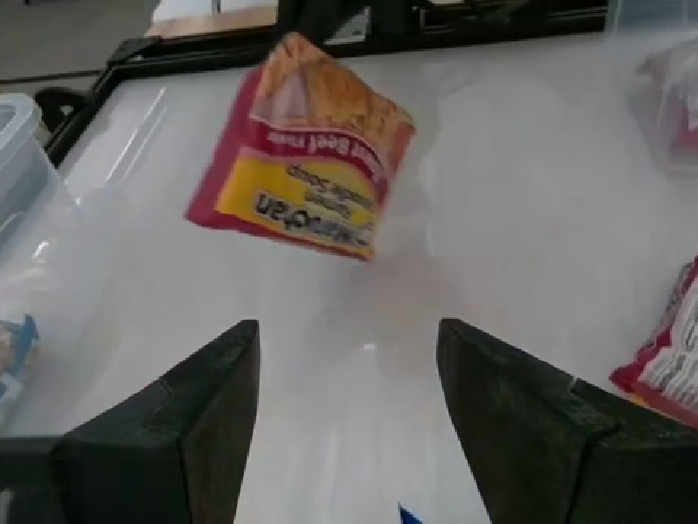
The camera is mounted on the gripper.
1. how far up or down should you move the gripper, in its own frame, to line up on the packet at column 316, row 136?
up: 3.4 centimeters
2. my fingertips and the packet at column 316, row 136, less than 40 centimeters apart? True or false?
true
